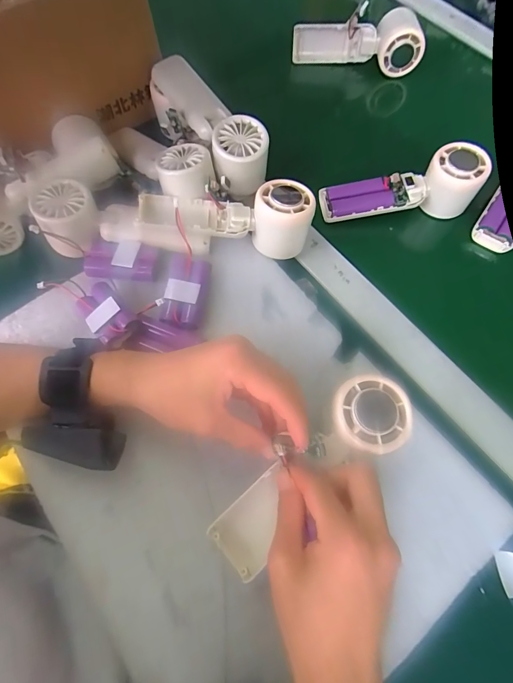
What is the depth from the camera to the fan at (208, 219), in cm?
34.8
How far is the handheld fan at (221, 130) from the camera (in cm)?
38.2
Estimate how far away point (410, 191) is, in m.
0.361
